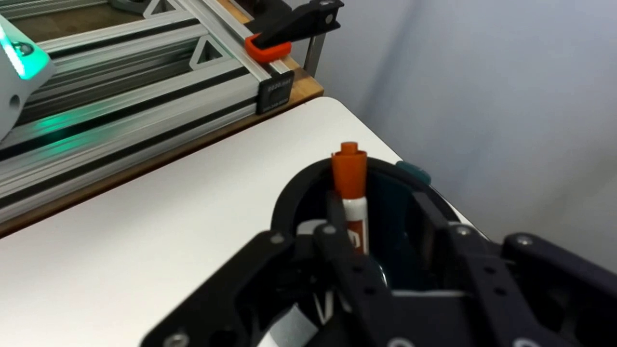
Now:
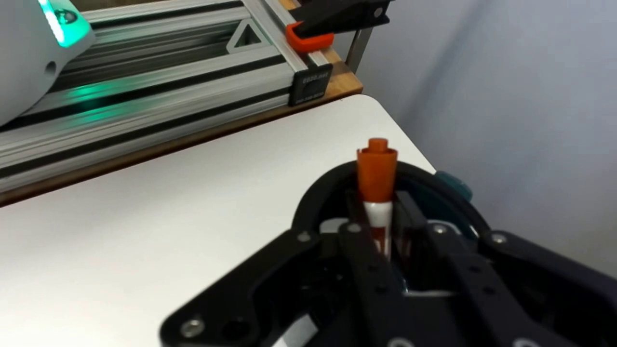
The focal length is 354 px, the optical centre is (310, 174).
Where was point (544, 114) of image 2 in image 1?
[490, 98]
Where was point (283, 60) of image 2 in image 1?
[247, 72]
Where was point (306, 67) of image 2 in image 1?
[270, 76]
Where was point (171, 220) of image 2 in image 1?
[156, 238]
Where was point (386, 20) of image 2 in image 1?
[337, 25]
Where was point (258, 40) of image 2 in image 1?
[219, 55]
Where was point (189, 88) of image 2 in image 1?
[158, 108]
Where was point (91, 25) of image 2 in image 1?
[50, 55]
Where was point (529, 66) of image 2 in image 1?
[472, 54]
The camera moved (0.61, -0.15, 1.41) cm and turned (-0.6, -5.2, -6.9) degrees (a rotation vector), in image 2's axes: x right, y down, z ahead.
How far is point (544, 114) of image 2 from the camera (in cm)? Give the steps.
Match in image 1: (490, 98)
Lens distortion: small
Corrected for the turn = (490, 98) rotated by (0.6, 5.2, 6.9) degrees = (542, 115)
Parallax in x = 542 - 544 = -2 px, too small to triangulate
Depth ~ 78.5 cm
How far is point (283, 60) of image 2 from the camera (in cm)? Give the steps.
Match in image 1: (247, 72)
Lens distortion: small
Corrected for the turn = (247, 72) rotated by (0.6, 5.2, 6.9) degrees = (292, 64)
Parallax in x = 292 - 283 = 9 px, too small to triangulate
Depth ~ 28.5 cm
